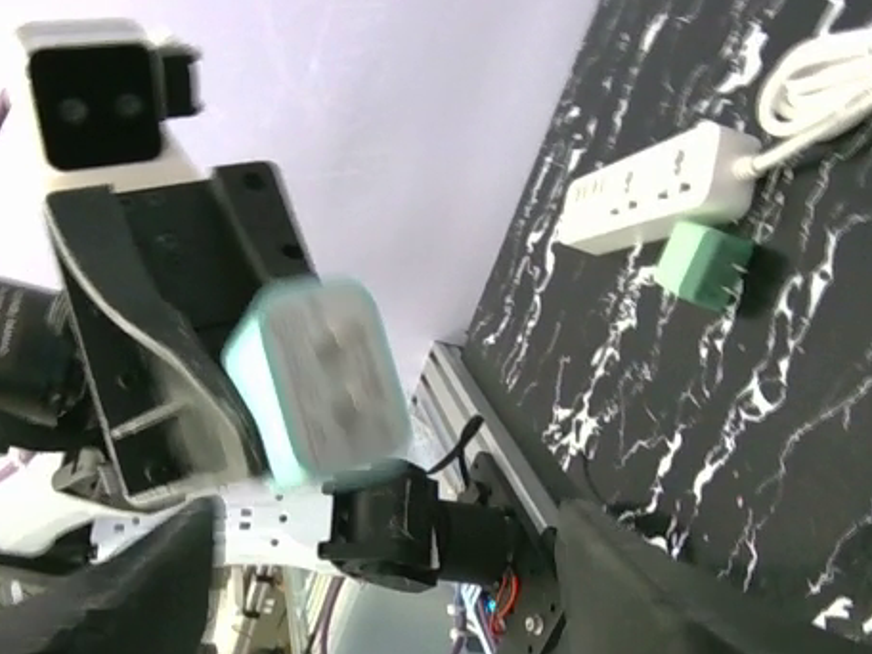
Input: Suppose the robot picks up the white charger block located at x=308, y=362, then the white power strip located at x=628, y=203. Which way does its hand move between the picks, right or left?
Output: right
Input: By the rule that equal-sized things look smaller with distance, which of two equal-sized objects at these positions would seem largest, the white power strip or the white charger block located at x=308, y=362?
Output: the white charger block
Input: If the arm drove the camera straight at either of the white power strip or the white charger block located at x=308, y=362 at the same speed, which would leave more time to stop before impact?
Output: the white power strip
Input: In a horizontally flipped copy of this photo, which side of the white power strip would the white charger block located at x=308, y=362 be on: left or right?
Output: right
